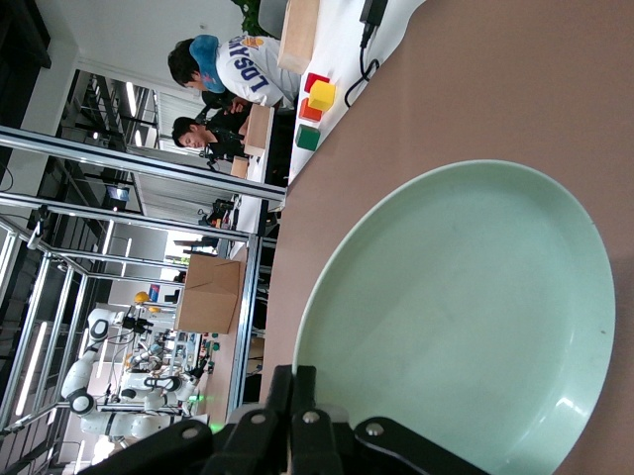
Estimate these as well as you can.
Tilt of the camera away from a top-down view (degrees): 73 degrees
